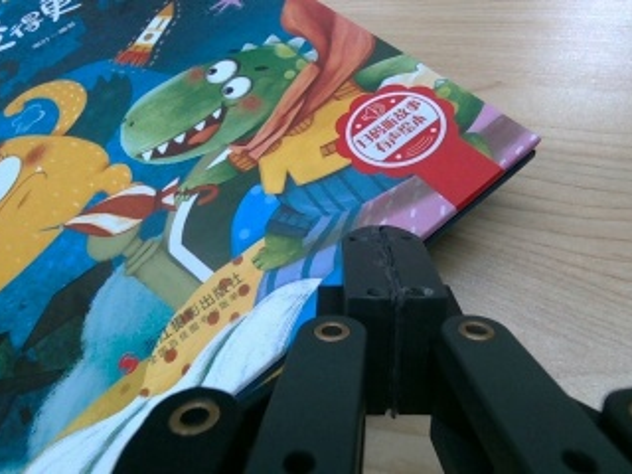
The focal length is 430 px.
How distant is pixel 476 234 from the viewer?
0.450 feet

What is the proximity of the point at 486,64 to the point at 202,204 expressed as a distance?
12.9 cm

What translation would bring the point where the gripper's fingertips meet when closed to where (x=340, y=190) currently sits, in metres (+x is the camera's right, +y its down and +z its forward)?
(-0.009, -0.019, 0.001)

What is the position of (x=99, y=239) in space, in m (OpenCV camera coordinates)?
(-0.062, 0.001, 0.128)

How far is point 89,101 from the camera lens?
181 millimetres

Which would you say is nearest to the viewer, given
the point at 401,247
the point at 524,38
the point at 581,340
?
the point at 401,247

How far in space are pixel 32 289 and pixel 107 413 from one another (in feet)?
0.169

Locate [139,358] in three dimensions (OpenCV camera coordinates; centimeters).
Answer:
(-3.9, 2.7, 9.8)

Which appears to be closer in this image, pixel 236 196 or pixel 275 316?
pixel 275 316

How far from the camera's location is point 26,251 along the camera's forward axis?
135mm

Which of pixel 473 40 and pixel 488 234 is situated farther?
pixel 473 40

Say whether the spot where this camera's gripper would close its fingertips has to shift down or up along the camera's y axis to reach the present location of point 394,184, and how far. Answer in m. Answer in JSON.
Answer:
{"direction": "up", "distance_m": 0.020}

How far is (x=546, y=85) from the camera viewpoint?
159mm

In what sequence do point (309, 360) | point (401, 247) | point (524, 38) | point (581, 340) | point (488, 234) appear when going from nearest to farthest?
point (309, 360) → point (401, 247) → point (581, 340) → point (488, 234) → point (524, 38)

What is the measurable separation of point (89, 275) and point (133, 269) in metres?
0.014

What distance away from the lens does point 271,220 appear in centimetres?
11.3

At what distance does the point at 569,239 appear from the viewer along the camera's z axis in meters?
0.127

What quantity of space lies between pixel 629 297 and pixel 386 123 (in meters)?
0.085

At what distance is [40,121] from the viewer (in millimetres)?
183

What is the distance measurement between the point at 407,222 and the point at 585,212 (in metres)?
0.071

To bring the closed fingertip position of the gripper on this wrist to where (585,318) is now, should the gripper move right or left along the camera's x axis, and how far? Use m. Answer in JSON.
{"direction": "right", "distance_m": 0.060}

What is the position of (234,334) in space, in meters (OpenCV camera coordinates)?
(-0.018, 0.021, 0.094)

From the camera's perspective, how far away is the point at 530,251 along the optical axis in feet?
0.424

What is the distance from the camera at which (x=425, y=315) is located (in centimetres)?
7.2

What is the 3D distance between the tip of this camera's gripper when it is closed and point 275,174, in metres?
0.039

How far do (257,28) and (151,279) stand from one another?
11.9 cm

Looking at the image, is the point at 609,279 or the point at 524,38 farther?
the point at 524,38
